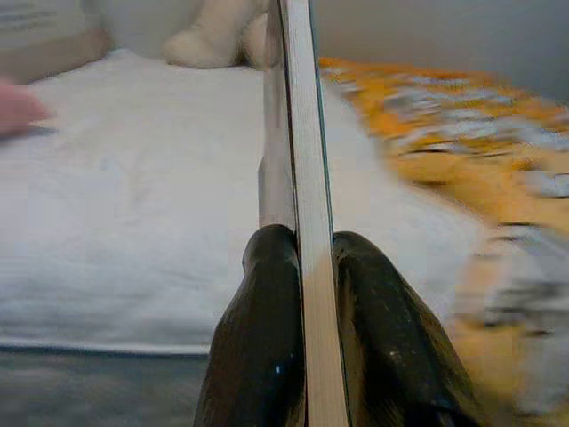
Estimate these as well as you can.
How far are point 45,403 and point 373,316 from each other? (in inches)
18.3

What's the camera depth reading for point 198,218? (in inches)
17.3

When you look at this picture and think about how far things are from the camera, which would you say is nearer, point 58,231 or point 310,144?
point 310,144

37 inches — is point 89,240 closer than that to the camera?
yes

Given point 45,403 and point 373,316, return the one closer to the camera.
point 373,316

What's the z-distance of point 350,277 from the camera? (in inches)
2.9

